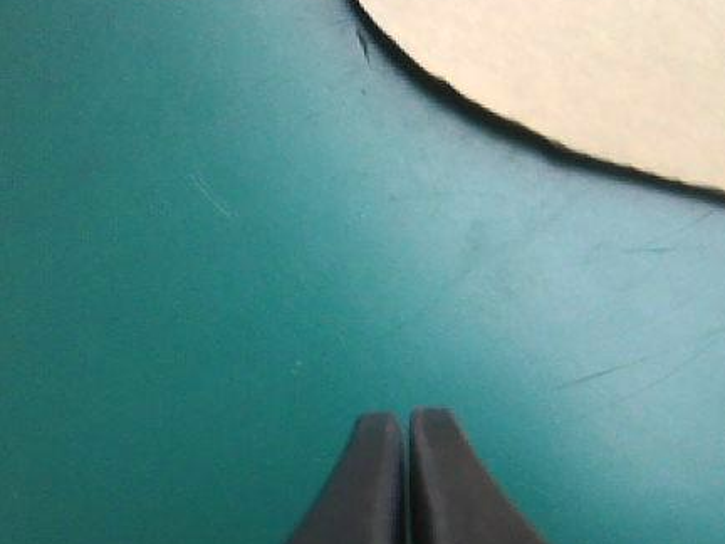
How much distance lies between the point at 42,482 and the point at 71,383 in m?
0.025

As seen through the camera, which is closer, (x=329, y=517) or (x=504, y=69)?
(x=329, y=517)

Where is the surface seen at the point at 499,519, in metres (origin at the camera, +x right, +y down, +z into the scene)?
(0.014, 0.026, 0.086)

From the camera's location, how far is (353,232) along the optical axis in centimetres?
20.7

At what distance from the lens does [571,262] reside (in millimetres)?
197

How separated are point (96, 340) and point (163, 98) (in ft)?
0.212

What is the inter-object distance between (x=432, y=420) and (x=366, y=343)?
0.302 ft

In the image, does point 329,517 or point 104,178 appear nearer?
point 329,517

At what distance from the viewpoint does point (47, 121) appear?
224mm

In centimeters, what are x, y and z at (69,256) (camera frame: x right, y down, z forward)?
(-7.5, -0.4, 21.8)

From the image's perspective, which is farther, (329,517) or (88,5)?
(88,5)

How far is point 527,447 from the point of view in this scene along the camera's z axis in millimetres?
193

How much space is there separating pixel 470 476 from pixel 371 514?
0.045 feet

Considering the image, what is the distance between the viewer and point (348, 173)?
0.209 m

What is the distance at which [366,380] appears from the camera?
201mm

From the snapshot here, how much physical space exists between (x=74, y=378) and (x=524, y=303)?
114 mm

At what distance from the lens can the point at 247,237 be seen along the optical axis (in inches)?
8.29

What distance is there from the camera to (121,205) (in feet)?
0.713

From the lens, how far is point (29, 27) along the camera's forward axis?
0.748 feet

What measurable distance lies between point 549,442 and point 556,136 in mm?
73

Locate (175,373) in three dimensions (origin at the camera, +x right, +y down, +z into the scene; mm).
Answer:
(-46, 25, 209)
